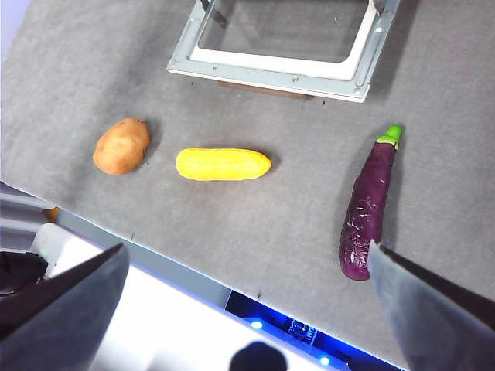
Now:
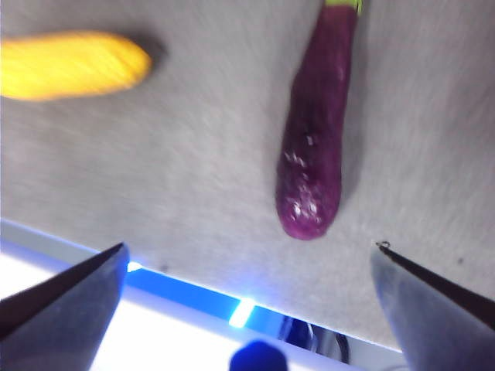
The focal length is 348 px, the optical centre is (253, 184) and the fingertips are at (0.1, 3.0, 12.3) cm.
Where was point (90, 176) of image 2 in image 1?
[221, 230]
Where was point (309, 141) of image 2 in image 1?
[362, 214]
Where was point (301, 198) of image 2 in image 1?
[355, 249]
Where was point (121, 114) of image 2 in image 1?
[246, 194]
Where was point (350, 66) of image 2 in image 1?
[389, 177]
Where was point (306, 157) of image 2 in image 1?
[359, 224]
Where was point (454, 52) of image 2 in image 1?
[455, 177]
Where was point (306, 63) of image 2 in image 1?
[362, 173]
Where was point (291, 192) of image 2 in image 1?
[349, 245]
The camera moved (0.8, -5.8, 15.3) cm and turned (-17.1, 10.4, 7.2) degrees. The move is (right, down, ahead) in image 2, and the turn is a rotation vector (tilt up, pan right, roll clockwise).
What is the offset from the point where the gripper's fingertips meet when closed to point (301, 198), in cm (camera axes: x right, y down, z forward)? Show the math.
Match in image 1: (355, 249)
Lens distortion: small
Without the rotation = (355, 249) rotated by (17.1, -10.4, -7.2) degrees = (289, 135)
Shift in y = 135 - 198 = -63 px
Pixels from centre = 135 - 184 = -49 px
Depth = (focal length × move down - pixels from centre × move ahead) / shift = (348 × (-5.8) - (-49) × 15.3) / (-63) = (-2018.4 - (-749.7)) / (-63) = -1268.7 / (-63) = 20.1 cm
Right of the camera = (x - centre x) × depth / focal length = (301 - 253) × 20.1 / 348 = 2.8 cm
Down from the camera = (y - centre y) × depth / focal length = (198 - 184) × 20.1 / 348 = 0.8 cm
Offset = (right, down, depth) - fingertips = (2.8, 0.8, 20.1) - (0.1, 3.0, 12.3) = (2.7, -2.2, 7.8) cm
Between the fingers? no
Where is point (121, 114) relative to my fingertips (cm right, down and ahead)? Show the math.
Match in image 1: (246, 194)
Lens distortion: small
Without the rotation = (246, 194) rotated by (17.1, -10.4, -7.2) degrees = (175, 92)
Shift in x = 175 - 121 = 54 px
Pixels from centre = 175 - 253 = -78 px
Depth = (focal length × move right - pixels from centre × move ahead) / shift = (348 × 0.8 - (-78) × 15.3) / 54 = (278.4 - (-1193.4)) / 54 = 1471.8 / 54 = 27.3 cm
Right of the camera = (x - centre x) × depth / focal length = (121 - 253) × 27.3 / 348 = -10.4 cm
Down from the camera = (y - centre y) × depth / focal length = (114 - 184) × 27.3 / 348 = -5.5 cm
Offset = (right, down, depth) - fingertips = (-10.4, -5.5, 27.3) - (0.1, 3.0, 12.3) = (-10.5, -8.5, 15.0) cm
Between the fingers? no
